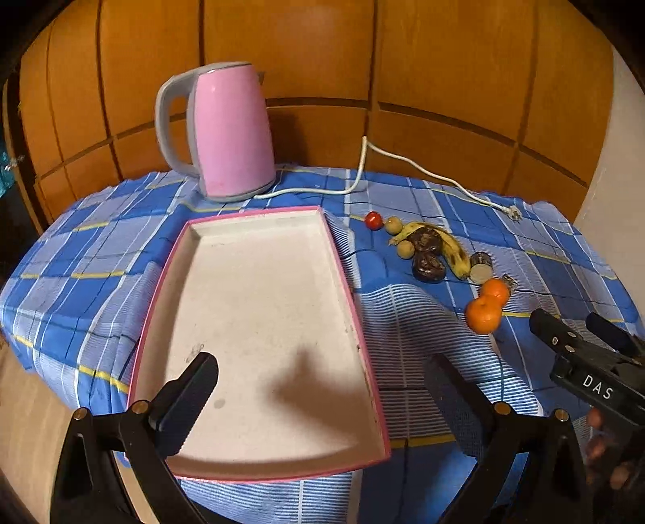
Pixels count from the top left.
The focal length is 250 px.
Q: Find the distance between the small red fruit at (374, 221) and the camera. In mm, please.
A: 334 millimeters
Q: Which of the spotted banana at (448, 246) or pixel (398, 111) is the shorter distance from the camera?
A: the spotted banana at (448, 246)
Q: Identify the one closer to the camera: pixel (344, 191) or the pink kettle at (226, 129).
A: the pink kettle at (226, 129)
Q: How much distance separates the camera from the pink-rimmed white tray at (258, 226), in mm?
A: 321 millimeters
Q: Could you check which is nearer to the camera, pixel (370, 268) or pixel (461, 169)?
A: pixel (370, 268)
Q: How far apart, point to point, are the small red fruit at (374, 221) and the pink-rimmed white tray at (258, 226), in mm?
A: 159 millimeters
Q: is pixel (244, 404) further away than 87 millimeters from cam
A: yes
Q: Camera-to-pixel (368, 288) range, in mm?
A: 258 millimeters
